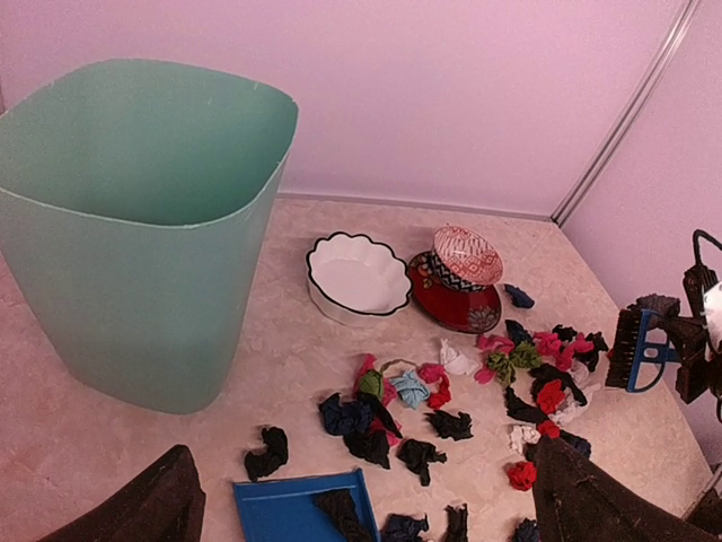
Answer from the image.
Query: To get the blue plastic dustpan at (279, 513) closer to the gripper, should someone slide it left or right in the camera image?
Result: Right
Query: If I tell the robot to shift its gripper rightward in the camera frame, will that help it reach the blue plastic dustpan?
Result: No
